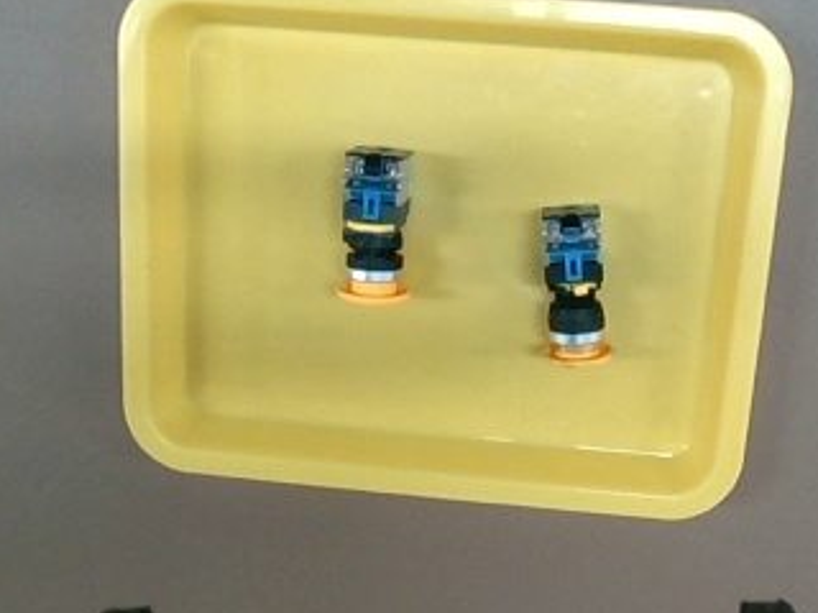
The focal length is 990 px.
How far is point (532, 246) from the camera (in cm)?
52.6
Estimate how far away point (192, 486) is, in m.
0.570
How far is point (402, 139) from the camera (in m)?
0.519
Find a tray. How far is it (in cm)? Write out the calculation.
Pixel: (527, 103)
Edges: (120, 215), (767, 271)
Size in pixels = √((767 − 120)² + (271 − 215)²) = 649 px
True size ≈ 33.1 cm
Distance from the camera = focal length × true size ÷ size in pixels = 990 × 33.1 ÷ 649 = 50.5 cm
